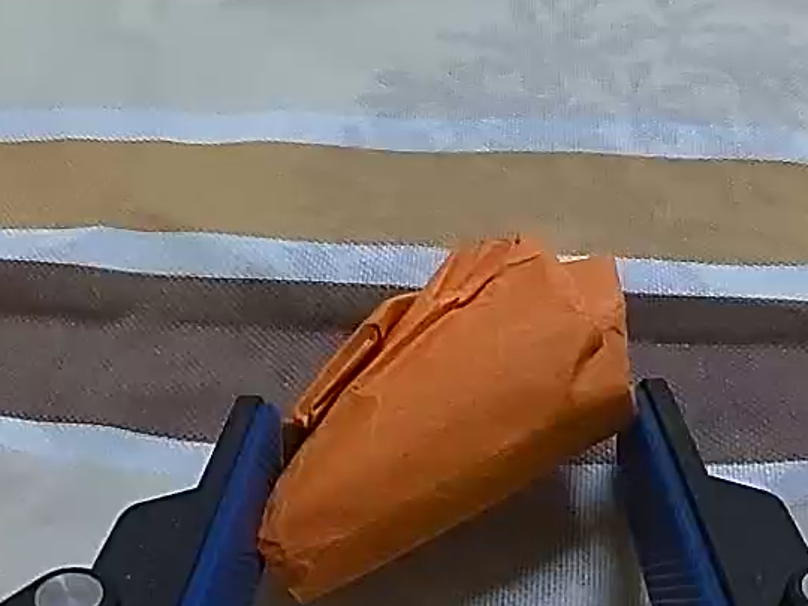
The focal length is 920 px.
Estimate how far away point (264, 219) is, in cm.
15.6
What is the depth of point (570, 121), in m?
0.169
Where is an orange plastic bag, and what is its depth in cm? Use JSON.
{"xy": [473, 383], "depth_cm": 10.8}
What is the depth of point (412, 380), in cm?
11.0
